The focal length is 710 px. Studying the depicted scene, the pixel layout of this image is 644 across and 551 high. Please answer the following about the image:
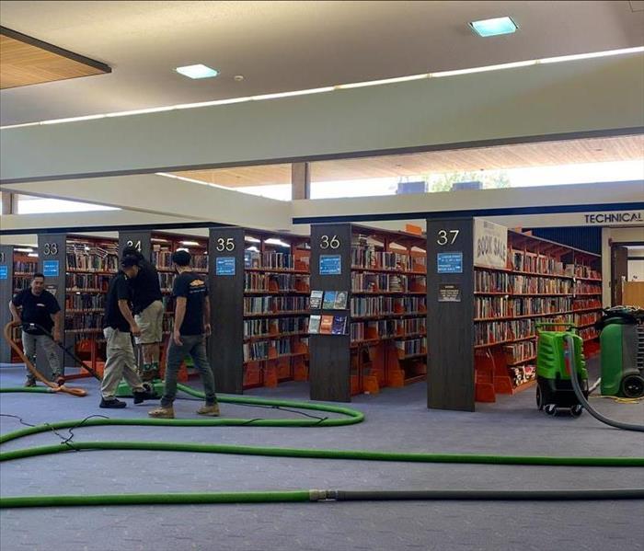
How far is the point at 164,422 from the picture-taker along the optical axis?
7.07 m

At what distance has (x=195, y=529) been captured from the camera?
4.15m

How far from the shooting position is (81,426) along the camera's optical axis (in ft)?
23.2

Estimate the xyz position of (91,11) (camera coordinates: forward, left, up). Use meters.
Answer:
(3.88, 1.25, 1.43)

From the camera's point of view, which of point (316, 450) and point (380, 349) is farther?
point (380, 349)

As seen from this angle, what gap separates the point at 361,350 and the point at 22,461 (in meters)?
5.02

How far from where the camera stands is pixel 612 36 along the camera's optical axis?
4398 millimetres

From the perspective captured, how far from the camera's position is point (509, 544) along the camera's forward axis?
392cm

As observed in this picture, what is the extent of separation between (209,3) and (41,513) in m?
3.20

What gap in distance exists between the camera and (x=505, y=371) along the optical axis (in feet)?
32.7

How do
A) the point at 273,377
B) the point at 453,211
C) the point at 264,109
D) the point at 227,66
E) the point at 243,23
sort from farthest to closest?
the point at 453,211, the point at 273,377, the point at 264,109, the point at 227,66, the point at 243,23

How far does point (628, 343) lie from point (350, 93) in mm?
5270

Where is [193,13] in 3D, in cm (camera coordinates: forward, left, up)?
(391, 70, 144)

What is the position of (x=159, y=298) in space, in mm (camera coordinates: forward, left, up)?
(8836, 2008, -284)

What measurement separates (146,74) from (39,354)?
6.90 metres

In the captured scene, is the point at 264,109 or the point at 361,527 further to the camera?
the point at 264,109

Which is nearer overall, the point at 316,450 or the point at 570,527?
the point at 570,527

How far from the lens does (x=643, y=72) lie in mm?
5461

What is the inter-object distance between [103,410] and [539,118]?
5.61 metres

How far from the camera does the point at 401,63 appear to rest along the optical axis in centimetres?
508

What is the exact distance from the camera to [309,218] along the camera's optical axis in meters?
15.8

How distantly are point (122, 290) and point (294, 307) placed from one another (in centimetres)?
359

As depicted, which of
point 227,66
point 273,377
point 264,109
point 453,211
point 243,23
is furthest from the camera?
point 453,211
